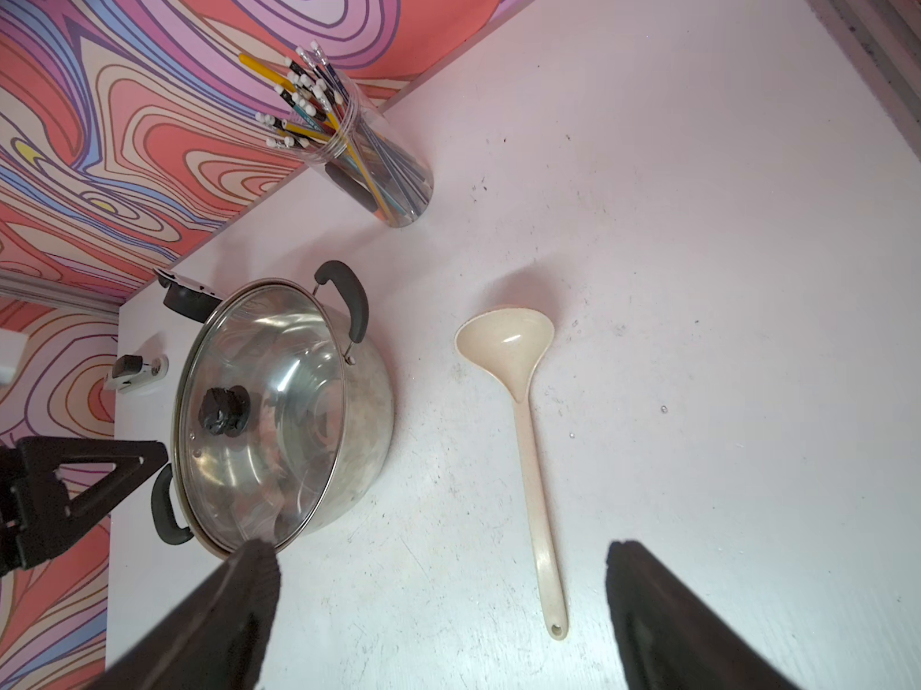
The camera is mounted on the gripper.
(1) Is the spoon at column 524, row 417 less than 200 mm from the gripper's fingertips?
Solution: no
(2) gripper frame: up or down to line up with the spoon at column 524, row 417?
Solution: down
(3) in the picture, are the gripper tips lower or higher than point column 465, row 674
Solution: higher
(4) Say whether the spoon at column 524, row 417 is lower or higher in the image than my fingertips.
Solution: higher
